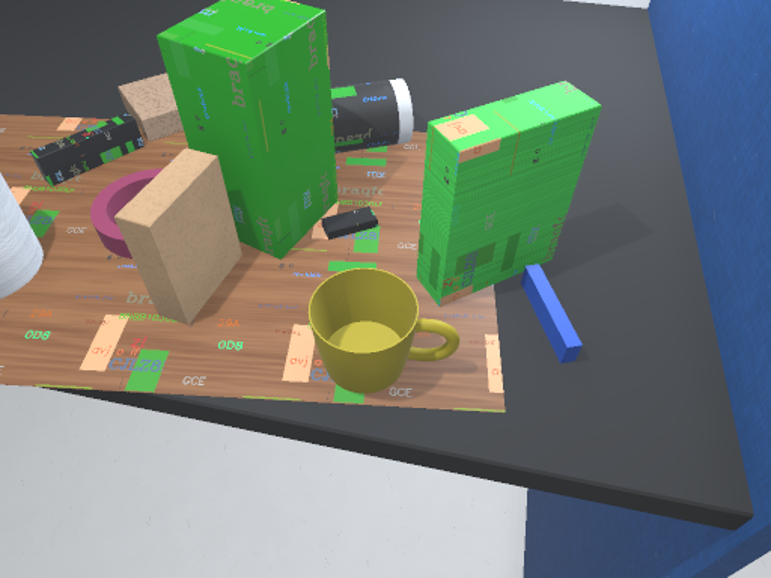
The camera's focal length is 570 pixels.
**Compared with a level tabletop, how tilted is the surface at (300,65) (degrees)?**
~90°.

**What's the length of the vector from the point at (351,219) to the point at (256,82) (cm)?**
~18 centimeters.

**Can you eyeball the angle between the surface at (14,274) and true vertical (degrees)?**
~2°.

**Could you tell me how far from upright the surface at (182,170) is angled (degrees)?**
~90°.

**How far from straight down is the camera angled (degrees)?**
~41°.

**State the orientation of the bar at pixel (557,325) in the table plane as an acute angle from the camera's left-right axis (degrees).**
~78°.

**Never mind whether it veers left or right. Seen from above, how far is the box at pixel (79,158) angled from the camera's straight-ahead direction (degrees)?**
~46°.

